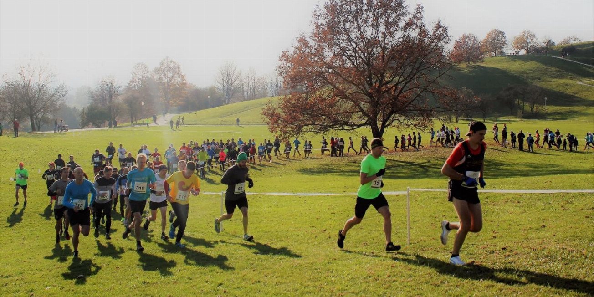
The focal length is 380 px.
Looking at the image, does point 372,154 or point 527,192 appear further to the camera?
point 527,192

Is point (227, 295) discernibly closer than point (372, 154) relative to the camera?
Yes

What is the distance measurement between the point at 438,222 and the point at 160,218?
9.36 meters

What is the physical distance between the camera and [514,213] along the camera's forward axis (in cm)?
973

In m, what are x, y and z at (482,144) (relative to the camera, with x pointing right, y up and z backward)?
(2.94, 0.07, -6.11)

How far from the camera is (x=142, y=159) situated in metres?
9.66

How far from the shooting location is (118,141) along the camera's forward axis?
137 ft

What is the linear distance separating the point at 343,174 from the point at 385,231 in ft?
58.0

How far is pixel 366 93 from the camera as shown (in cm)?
3047

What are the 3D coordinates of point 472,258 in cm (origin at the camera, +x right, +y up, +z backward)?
(300, -188, -658)

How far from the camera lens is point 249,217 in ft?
40.6

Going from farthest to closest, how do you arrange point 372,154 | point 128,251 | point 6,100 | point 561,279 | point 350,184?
point 6,100 > point 350,184 > point 128,251 > point 372,154 > point 561,279

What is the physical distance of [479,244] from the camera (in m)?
7.39

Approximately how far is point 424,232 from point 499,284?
3.43 meters

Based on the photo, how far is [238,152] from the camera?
31.3 meters

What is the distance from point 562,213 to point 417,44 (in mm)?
22874

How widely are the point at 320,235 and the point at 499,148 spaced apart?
30.7 metres

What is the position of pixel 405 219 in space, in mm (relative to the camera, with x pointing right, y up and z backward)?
(2873, -1885, -10164)

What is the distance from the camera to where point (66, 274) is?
7816 mm

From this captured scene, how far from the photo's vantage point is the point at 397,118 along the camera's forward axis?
32.8 m

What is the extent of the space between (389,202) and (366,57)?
65.5 feet

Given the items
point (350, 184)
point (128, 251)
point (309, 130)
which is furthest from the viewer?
point (309, 130)

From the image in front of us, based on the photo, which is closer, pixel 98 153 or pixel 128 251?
pixel 128 251
